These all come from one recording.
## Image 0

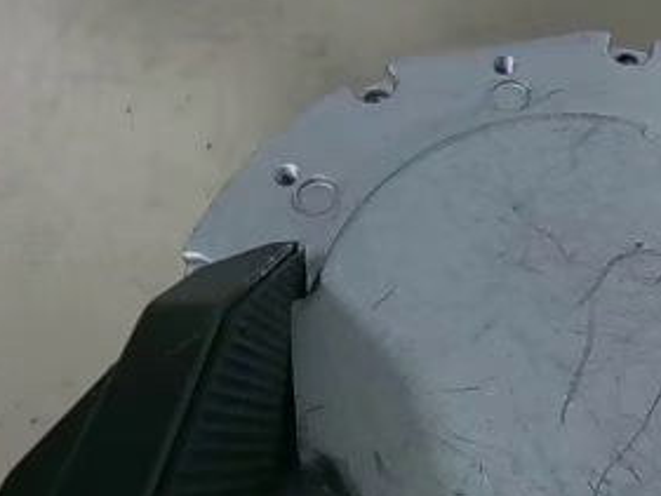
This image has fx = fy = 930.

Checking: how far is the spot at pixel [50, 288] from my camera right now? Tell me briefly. 138 mm.
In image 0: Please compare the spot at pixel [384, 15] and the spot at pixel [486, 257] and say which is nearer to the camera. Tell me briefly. The spot at pixel [486, 257] is nearer.
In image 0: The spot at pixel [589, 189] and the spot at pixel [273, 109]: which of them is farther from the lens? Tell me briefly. The spot at pixel [273, 109], it's more distant.
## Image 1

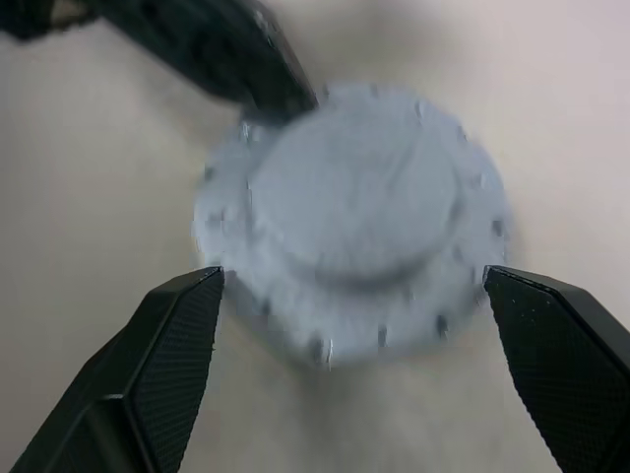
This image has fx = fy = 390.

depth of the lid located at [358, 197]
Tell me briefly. That's 106 mm.
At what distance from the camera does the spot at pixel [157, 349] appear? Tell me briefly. I'd estimate 62 mm.
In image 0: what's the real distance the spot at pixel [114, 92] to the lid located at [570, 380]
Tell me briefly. I'd say 92 mm.
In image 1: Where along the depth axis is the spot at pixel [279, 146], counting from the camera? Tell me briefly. Maybe 122 mm.
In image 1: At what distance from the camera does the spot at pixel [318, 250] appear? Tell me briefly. The depth is 99 mm.
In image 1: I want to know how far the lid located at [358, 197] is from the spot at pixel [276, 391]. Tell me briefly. It's about 63 mm.
